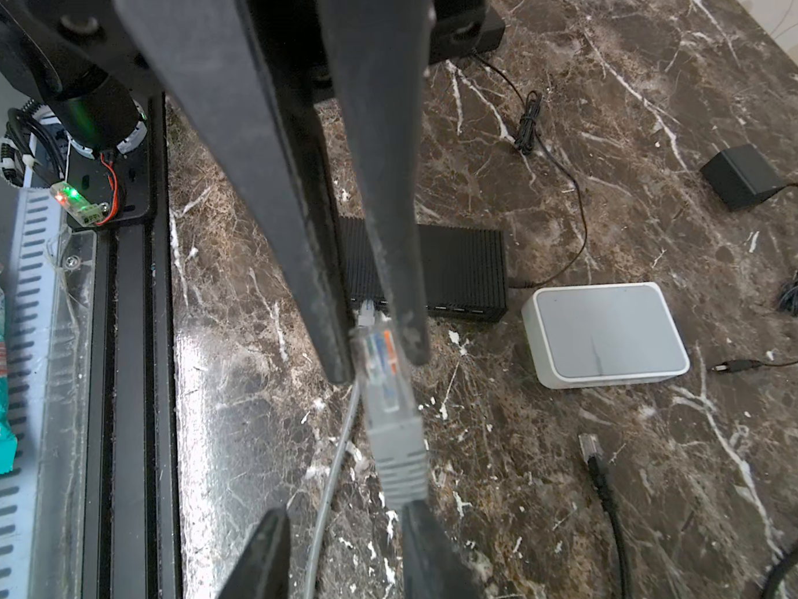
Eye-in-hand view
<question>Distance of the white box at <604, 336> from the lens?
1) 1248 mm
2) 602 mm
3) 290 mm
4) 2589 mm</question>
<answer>3</answer>
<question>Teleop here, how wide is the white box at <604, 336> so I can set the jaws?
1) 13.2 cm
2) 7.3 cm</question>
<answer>2</answer>
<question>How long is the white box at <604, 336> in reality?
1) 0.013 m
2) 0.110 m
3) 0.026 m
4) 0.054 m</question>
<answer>2</answer>
